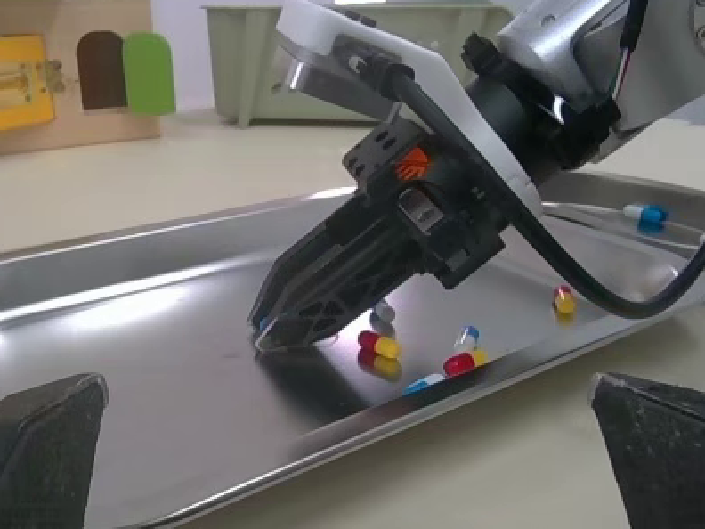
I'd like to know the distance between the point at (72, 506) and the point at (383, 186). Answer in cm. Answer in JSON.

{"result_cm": 17.7}

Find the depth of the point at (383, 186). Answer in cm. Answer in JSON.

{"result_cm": 24.4}

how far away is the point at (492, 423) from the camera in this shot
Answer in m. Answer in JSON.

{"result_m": 0.229}

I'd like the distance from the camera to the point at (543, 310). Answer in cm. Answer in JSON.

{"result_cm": 31.6}

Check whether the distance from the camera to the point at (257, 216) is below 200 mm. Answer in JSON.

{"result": false}

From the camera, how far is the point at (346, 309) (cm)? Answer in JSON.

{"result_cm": 27.0}

